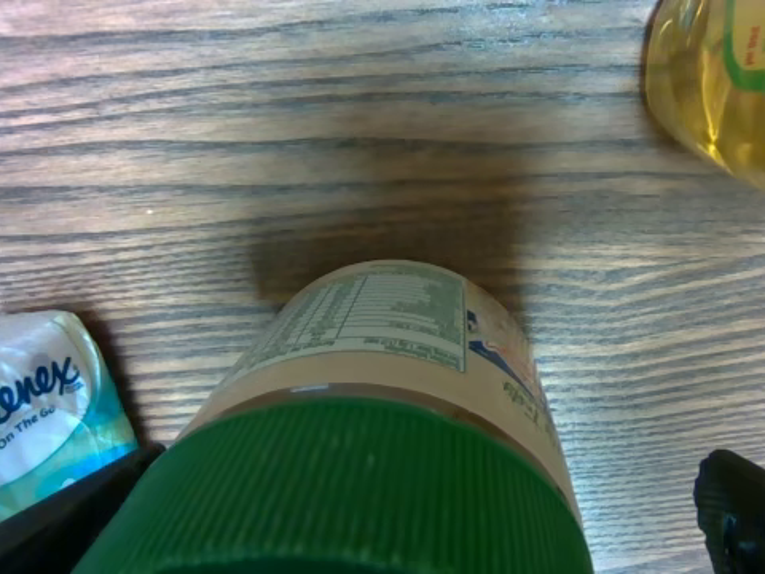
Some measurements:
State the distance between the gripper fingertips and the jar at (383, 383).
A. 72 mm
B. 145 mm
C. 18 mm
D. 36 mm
D

